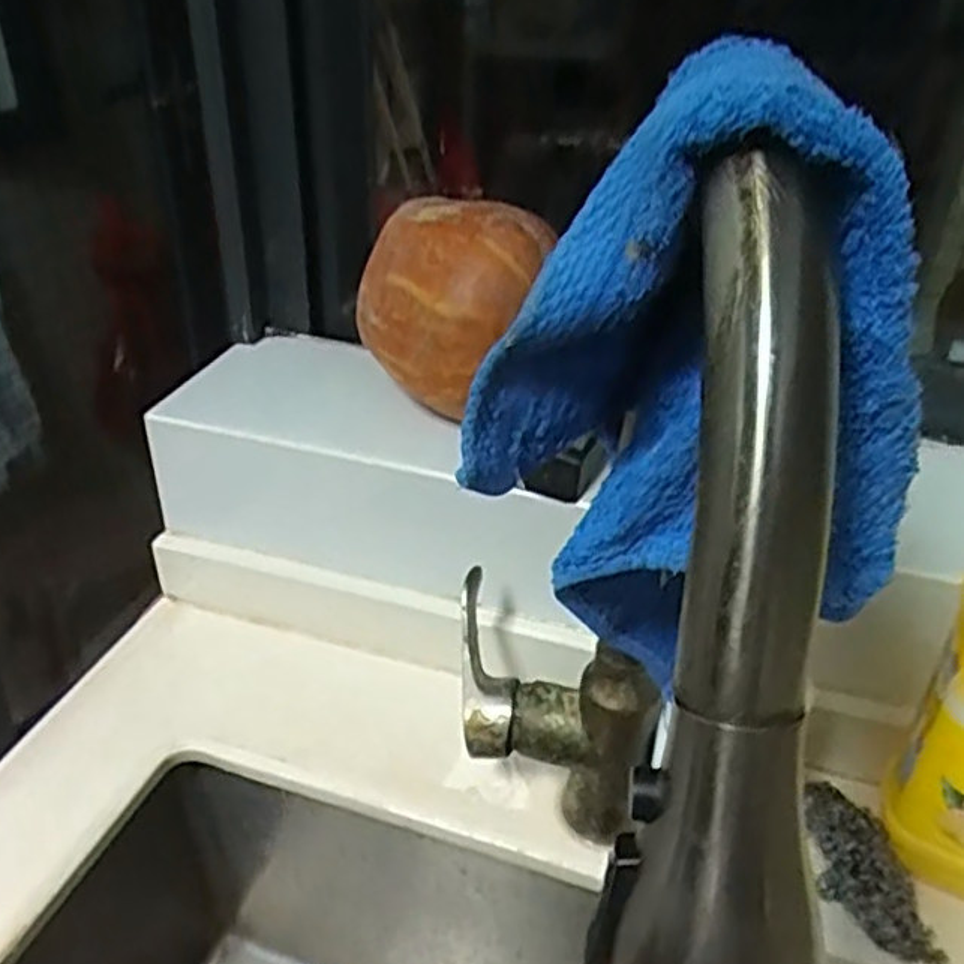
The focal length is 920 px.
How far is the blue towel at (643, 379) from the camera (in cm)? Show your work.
Edges: (667, 83), (667, 693)
Physical span ≈ 17.0 cm
Span in the image = 693 − 83 = 610 px
Distance = focal length × physical span / span in the image = 920 × 17.0 / 610 = 25.6 cm
